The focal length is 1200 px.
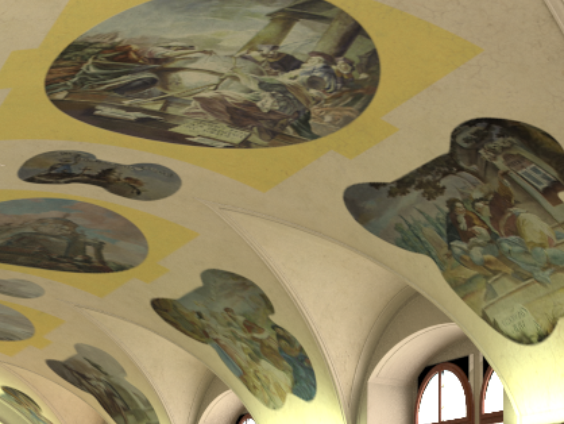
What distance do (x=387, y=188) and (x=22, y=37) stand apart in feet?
18.6

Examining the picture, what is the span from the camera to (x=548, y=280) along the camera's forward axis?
1549 cm

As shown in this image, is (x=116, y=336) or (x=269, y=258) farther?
(x=116, y=336)

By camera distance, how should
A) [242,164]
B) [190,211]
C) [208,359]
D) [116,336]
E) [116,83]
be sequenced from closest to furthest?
[116,83] → [242,164] → [190,211] → [208,359] → [116,336]

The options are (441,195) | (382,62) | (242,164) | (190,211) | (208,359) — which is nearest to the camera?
(382,62)

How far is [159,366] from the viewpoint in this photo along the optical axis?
88.4 ft

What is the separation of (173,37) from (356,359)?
9.23 m

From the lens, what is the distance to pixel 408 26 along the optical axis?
12.8 m

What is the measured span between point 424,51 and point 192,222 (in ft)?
22.8

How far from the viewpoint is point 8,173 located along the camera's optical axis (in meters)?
17.5

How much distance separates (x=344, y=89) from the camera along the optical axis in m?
14.3

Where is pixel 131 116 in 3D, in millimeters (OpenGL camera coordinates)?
(-1957, 1240, -15555)

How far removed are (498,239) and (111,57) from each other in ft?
18.1

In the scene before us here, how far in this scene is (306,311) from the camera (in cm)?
2021

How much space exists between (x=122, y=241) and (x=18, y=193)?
2685 mm

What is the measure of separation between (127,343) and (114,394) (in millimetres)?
3481

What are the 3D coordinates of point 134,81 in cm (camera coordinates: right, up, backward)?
(-178, 157, -1442)

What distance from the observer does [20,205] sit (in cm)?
1925

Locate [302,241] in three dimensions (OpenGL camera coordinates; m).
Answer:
(0.32, -0.46, -18.98)

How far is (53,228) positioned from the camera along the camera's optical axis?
2056cm

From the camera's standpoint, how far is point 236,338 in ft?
74.0

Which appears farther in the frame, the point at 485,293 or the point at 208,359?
the point at 208,359

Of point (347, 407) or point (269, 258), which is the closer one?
point (269, 258)
